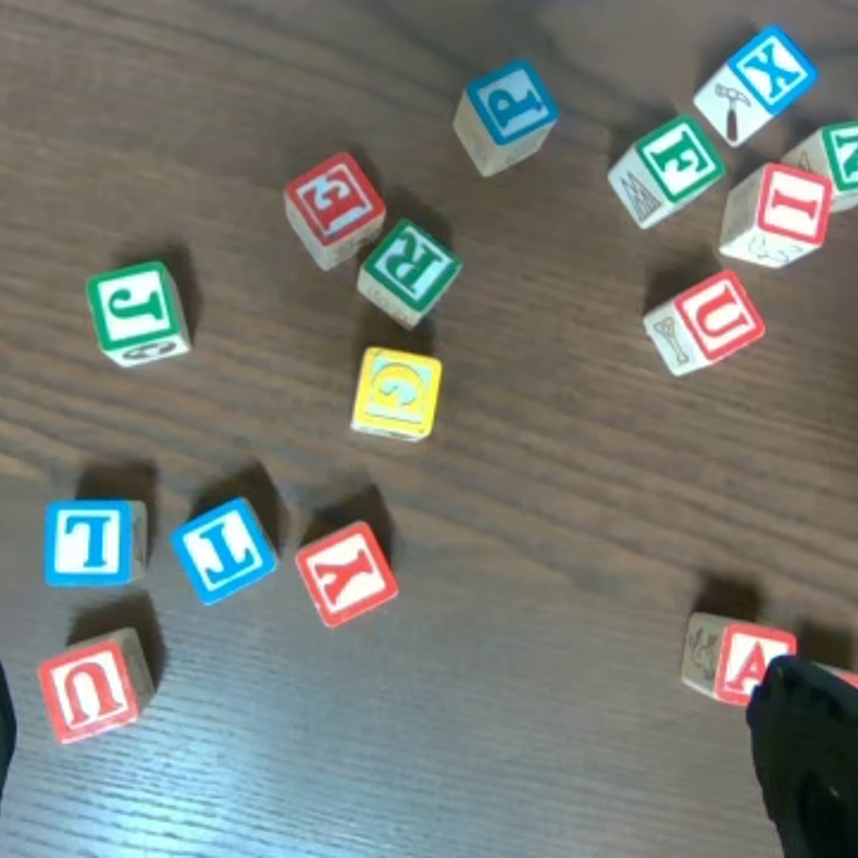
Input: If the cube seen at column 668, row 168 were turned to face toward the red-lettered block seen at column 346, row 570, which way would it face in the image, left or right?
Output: left
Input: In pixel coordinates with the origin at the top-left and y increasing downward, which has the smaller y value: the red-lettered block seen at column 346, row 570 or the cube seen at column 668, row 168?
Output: the cube
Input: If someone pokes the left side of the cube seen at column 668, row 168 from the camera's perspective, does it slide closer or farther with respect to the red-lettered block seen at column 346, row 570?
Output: farther
